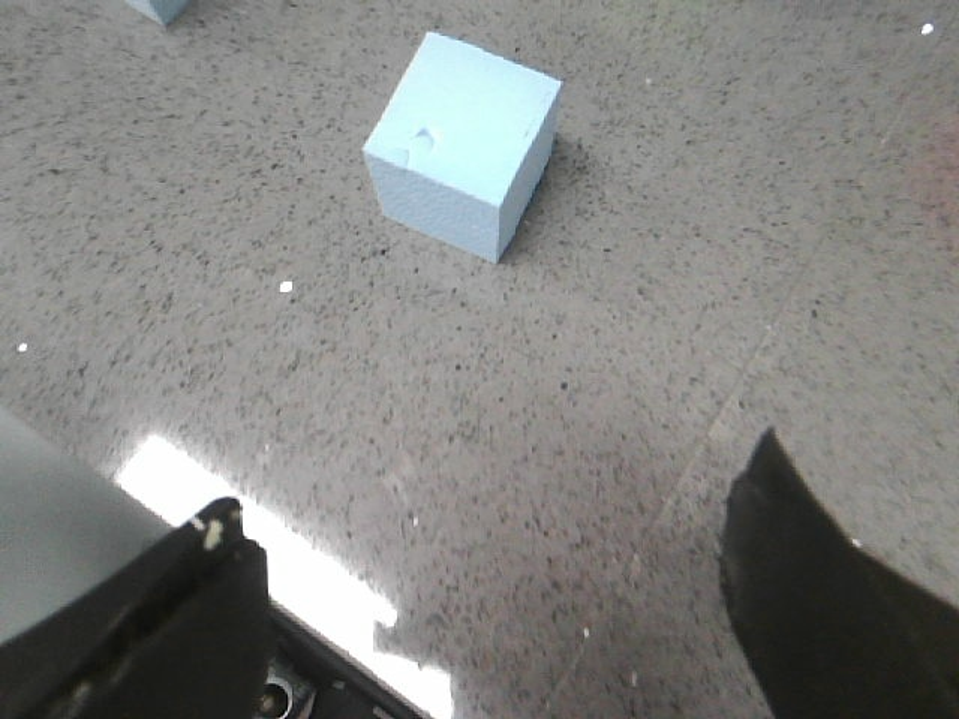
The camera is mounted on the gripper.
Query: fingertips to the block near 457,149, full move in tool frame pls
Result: I'd say 0.011 m left, 0.041 m up and 0.196 m forward.
